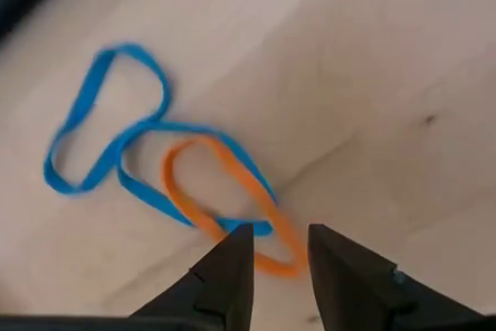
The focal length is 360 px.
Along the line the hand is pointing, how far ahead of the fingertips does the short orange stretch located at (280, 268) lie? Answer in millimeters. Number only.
35

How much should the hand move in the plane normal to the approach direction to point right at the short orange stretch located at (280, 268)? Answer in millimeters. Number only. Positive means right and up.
4, -31

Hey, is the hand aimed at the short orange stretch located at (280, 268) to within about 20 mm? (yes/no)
no

